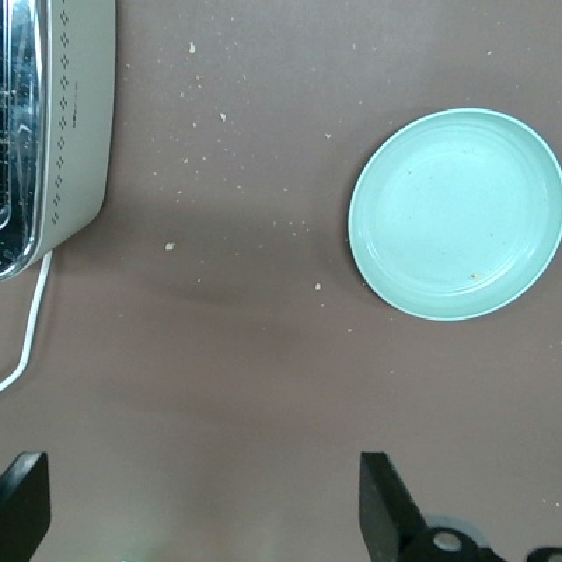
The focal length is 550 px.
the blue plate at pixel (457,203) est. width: 7.8 inches
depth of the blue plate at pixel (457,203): 20.0 inches
